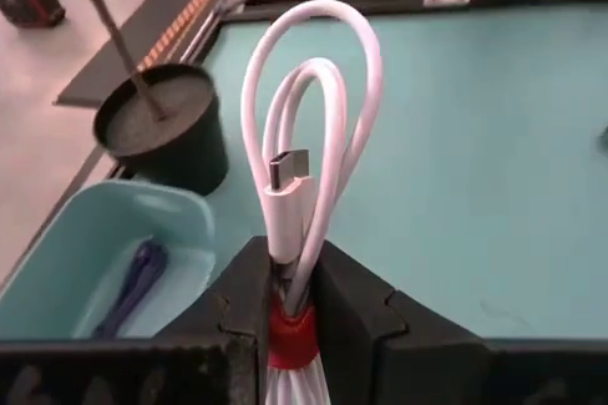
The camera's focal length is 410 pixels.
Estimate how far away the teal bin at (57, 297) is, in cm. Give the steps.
Physical size ≈ 12.1 cm
Opposite edges: (93, 186), (97, 323)
Size in the image = sqrt((97 - 93)^2 + (323 - 186)^2) = 137 px
Depth = focal length * physical size / size in the image = 410 * 12.1 / 137 = 36.2 cm
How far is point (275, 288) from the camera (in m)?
0.09
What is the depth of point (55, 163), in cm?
187.6
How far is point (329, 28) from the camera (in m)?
0.51
